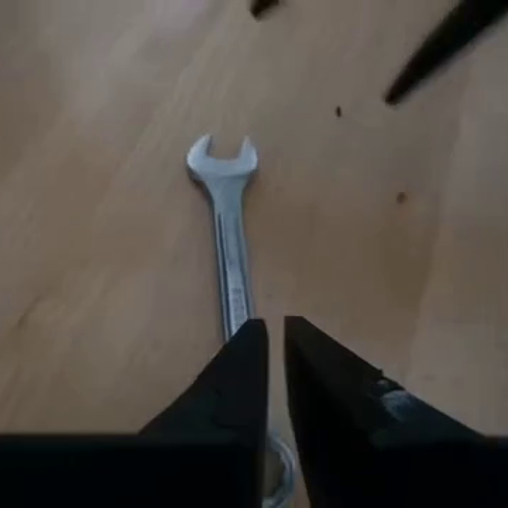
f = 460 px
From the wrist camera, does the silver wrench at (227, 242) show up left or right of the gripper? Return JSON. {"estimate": "left"}
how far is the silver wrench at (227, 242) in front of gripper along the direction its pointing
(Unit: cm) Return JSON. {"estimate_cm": 6.7}
